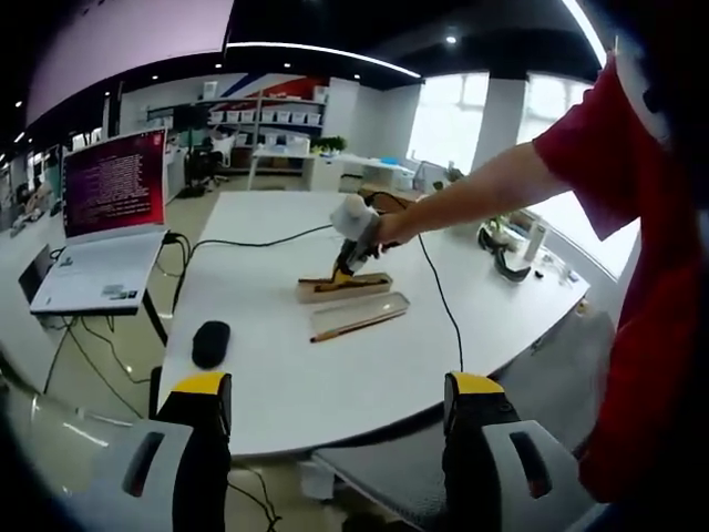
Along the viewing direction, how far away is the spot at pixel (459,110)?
9.6 feet
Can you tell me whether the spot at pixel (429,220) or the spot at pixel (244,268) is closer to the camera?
the spot at pixel (429,220)
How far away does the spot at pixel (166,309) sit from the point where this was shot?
4.5 feet
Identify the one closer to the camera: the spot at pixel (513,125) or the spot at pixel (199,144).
the spot at pixel (513,125)
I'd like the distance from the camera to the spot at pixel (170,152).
9.1 feet
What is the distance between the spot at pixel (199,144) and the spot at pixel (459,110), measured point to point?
14.7 feet
